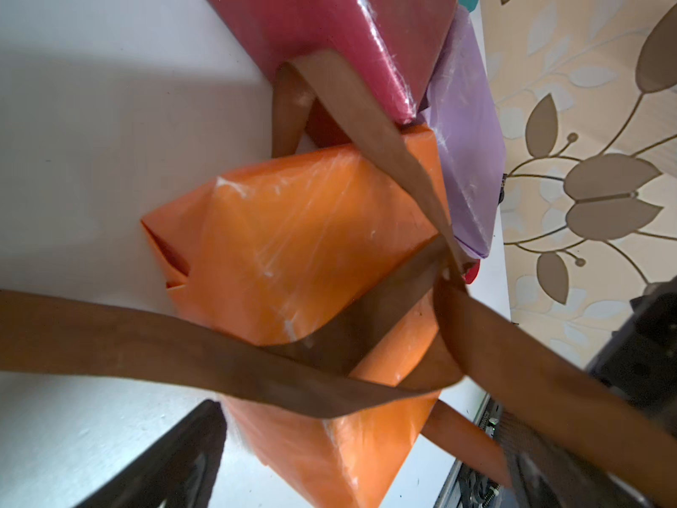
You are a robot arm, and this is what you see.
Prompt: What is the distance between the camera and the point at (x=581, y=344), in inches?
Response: 22.3 inches.

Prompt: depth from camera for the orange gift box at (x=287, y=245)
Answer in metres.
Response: 0.091 metres.

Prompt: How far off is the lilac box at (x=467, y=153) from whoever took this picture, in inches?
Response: 7.8 inches.

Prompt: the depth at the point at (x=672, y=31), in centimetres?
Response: 40.2 centimetres.

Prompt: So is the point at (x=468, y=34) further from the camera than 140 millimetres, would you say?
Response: Yes.

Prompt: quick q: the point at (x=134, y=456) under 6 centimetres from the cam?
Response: No.

